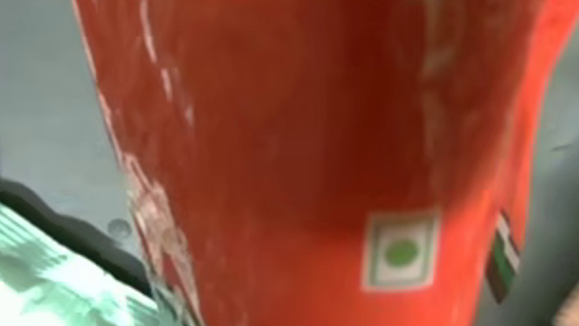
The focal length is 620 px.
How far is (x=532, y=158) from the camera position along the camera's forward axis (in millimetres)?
168

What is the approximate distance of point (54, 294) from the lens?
176 millimetres

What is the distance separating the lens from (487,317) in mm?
186

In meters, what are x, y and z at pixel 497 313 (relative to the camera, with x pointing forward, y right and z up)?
(0.183, 0.061, -0.044)

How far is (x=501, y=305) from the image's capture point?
7.20 inches

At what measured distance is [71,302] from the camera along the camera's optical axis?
0.582 ft

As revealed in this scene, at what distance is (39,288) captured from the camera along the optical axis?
175mm

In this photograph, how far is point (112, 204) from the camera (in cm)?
18.0

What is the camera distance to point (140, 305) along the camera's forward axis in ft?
0.607

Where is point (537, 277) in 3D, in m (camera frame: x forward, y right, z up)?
(0.174, 0.070, -0.032)

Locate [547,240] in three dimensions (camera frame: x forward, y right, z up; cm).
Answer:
(17.3, 7.2, -2.1)

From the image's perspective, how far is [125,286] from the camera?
0.184 meters
